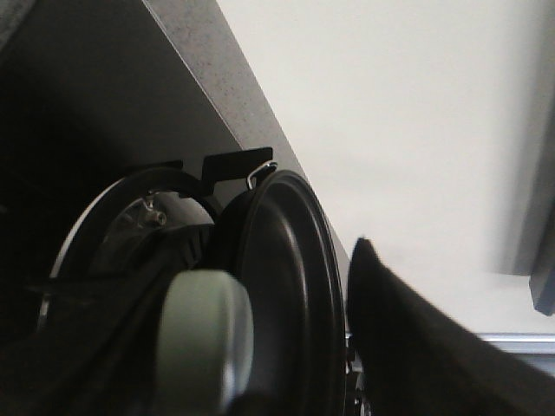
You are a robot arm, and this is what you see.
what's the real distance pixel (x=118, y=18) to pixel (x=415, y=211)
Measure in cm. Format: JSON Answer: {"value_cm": 51}
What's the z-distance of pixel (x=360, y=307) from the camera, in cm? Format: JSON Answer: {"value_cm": 11}
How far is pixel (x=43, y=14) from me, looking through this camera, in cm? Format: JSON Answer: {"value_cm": 20}
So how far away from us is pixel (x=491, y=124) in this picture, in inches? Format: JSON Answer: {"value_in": 18}
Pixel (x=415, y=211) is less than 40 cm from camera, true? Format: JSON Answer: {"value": false}
